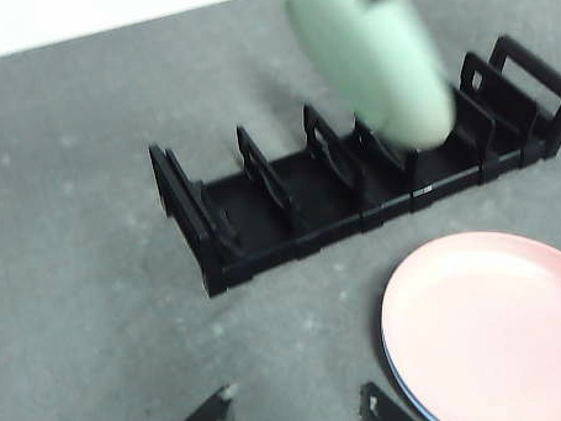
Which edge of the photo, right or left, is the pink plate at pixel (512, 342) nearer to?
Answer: right
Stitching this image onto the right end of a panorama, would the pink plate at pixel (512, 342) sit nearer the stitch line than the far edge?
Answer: no
